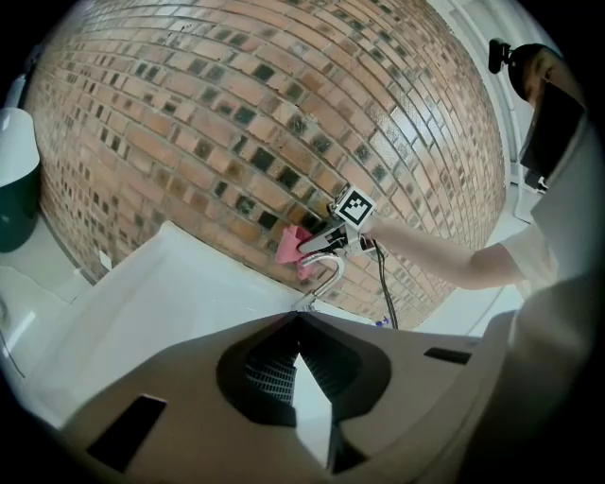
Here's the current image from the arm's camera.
What's the depth of the cloth at <292, 249> in this frame? Answer in centimeters. Roughly is fine. Answer: ~34 cm.
Tell me the distance between the cloth at <292, 249> and the point at <268, 263>. Answer in centimeters. Roughly is fine. Answer: ~14 cm.
Which is farther out, the point at <270, 300> or the point at <359, 299>? Answer: The point at <359, 299>.
Could you check which is nearer to the camera, the point at <272, 128> or the point at <268, 263>? Answer: The point at <272, 128>.
Please compute the straight-line distance between the point at <272, 128> and the point at <369, 240>. Answer in centimeters. Roughly is fine. Answer: ~36 cm.
From the camera, how far is the point at <193, 143>? Answer in centimeters. Roughly is fine. Answer: ~27 cm.
